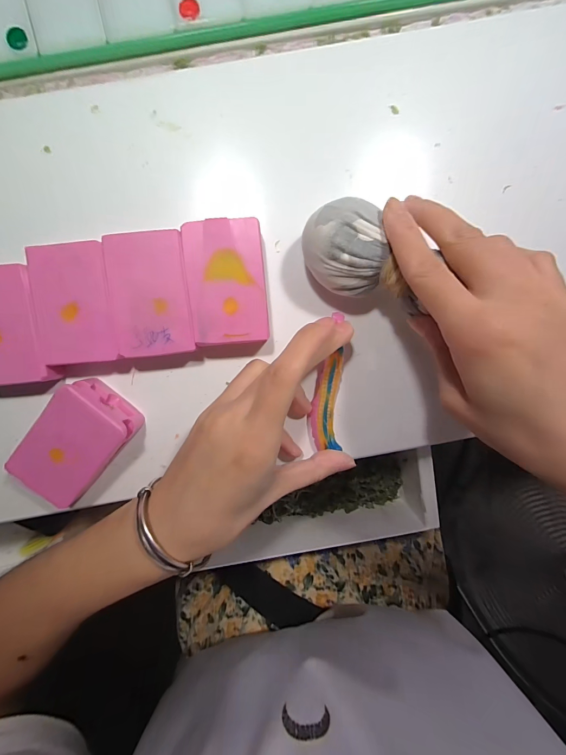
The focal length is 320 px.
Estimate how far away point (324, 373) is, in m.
0.20
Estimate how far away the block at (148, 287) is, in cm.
19.2
